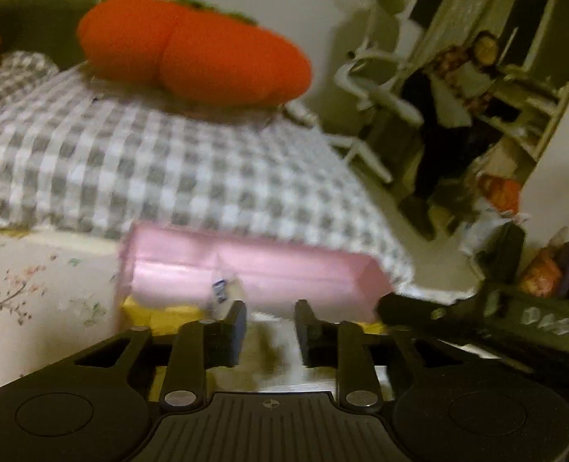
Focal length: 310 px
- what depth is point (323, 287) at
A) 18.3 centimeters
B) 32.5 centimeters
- B
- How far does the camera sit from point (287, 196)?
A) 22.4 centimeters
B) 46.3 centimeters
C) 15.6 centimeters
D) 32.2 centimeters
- D
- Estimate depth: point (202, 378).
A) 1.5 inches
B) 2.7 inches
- B
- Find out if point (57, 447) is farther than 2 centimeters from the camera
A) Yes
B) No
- A
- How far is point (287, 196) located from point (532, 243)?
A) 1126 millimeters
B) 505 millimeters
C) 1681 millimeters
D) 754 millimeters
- C
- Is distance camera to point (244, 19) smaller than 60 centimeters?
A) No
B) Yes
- B
